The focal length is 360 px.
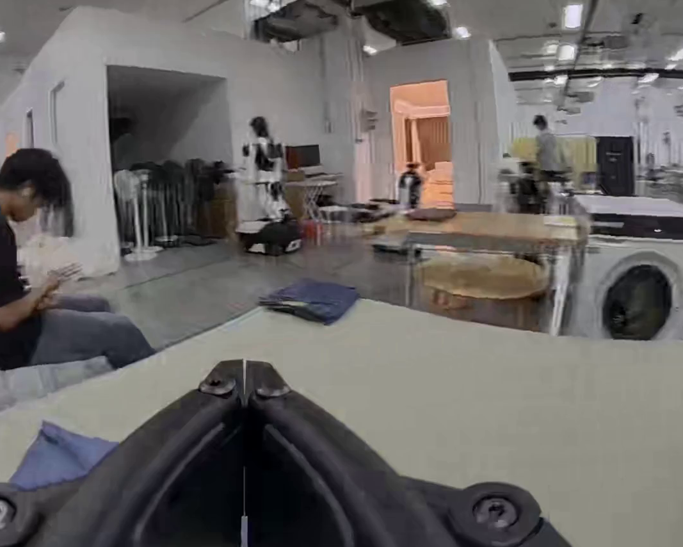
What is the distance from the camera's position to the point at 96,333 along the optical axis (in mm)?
1100

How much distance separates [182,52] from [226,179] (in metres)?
1.934

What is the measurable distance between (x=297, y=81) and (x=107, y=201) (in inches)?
159.67

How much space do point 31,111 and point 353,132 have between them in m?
5.580

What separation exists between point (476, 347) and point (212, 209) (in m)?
4.546

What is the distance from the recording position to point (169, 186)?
4345 mm

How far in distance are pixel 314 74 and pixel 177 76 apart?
9.536 ft

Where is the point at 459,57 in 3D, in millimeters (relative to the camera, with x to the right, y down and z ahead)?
(2314, -3600, 5554)

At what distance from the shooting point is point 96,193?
11.192 ft

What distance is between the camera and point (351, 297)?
4.102 feet

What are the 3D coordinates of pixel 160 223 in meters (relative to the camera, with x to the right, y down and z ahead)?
(-2.454, -0.647, 4.518)

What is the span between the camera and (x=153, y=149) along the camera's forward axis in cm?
582.0

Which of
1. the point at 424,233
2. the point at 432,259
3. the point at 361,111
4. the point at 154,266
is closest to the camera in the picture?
the point at 424,233

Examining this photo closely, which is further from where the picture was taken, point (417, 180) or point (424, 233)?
point (417, 180)

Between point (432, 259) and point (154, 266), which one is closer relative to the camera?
point (432, 259)

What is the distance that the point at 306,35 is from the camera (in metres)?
5.647

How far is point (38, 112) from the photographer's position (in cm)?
368.1

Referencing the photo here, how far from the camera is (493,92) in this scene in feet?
18.052

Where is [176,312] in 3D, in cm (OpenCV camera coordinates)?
(-120.6, 32.7, 252.4)

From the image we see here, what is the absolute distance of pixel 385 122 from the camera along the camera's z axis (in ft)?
21.384

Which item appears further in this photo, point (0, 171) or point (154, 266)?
point (154, 266)

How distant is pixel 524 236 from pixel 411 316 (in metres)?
0.704

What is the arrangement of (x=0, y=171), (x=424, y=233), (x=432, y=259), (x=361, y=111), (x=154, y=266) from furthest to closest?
(x=361, y=111) > (x=154, y=266) > (x=432, y=259) > (x=424, y=233) > (x=0, y=171)
